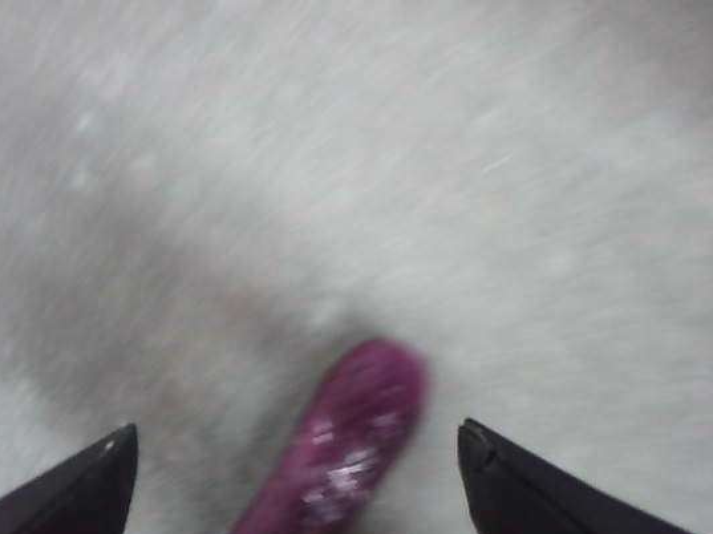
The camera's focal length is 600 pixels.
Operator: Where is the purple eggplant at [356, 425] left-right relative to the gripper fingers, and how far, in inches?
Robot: The lateral move that lines the hand up with the purple eggplant at [356, 425] is 0.8in to the right.
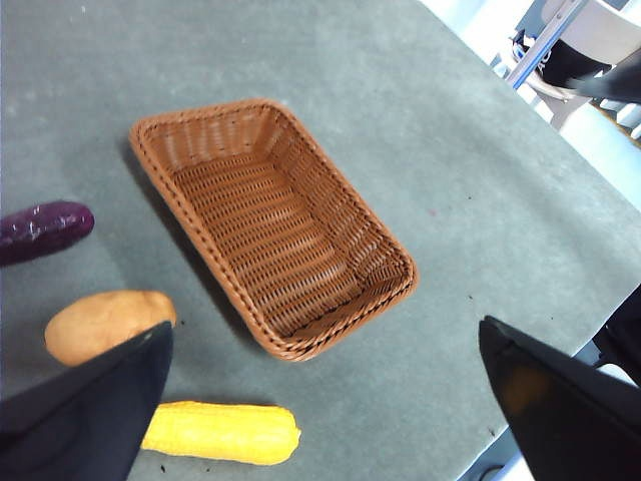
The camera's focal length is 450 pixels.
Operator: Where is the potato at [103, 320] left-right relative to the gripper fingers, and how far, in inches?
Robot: The lateral move that lines the hand up with the potato at [103, 320] is 6.6in to the left.
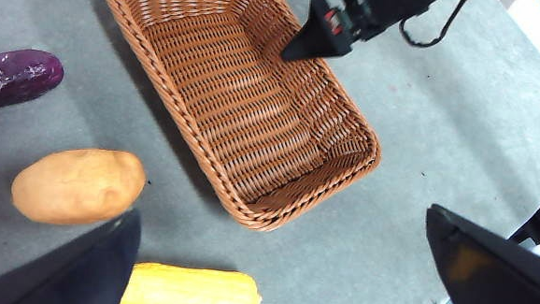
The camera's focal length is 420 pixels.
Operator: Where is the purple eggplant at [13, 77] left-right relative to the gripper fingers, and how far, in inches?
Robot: The lateral move that lines the hand up with the purple eggplant at [13, 77] is 8.9in to the left.
